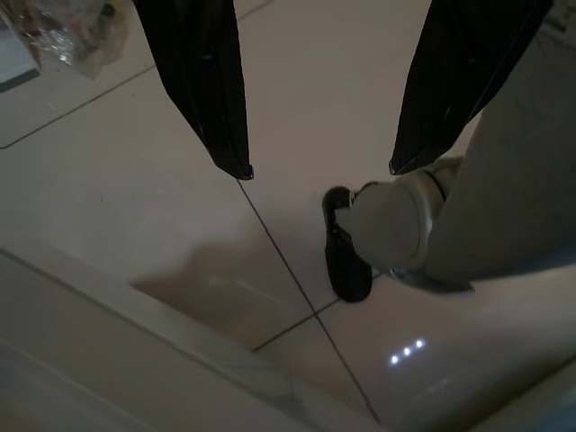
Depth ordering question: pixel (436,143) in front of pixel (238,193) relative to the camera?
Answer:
yes
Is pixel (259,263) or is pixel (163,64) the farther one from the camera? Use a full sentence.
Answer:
When pixel (259,263) and pixel (163,64) are compared by camera distance, the farther is pixel (259,263).
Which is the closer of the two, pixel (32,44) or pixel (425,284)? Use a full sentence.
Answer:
Of pixel (425,284) and pixel (32,44), the one nearer the lens is pixel (425,284).
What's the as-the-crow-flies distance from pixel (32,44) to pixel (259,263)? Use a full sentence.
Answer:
Taking depth into account, pixel (32,44) and pixel (259,263) are 58.2 cm apart.
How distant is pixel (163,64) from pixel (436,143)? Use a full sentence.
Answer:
The straight-line distance between pixel (436,143) and pixel (163,64) is 6.5 cm.
